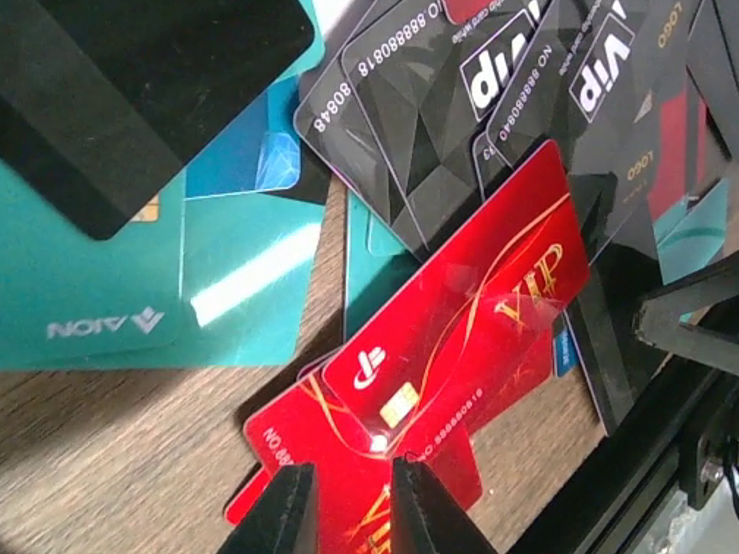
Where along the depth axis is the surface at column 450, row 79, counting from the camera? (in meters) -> 0.129 m
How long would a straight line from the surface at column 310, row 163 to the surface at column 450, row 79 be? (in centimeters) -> 3.9 cm
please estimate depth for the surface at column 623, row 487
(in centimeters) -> 27.5 cm
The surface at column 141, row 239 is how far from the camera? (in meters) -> 0.096 m
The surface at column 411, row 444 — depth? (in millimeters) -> 153 mm
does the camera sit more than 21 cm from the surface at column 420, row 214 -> Nope
